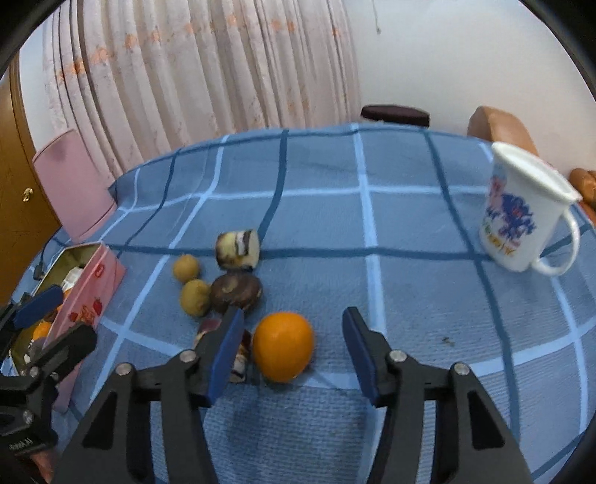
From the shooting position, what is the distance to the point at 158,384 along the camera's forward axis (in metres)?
0.061

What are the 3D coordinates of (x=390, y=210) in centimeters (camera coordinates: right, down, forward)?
(10.2, -4.6, 21.6)

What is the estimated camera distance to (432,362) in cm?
10.8

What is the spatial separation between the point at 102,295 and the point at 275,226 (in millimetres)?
207

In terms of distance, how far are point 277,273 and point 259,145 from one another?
0.716 feet

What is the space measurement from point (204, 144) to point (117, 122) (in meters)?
0.815

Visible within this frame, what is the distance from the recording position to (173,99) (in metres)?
0.835

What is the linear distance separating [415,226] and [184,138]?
1196mm

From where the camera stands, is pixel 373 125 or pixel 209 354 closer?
pixel 209 354

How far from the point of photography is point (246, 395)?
117mm

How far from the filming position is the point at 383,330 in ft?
0.422

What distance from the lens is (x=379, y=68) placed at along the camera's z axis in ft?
5.167

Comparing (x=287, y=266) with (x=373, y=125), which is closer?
(x=287, y=266)

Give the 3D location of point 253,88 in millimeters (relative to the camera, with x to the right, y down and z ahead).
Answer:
(-223, -991, 1075)

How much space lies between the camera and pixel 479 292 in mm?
133

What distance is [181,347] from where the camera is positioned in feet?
0.476

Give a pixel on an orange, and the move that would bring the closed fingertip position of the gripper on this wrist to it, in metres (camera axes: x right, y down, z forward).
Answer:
[283, 346], offset (-0.005, 0.011, -0.017)
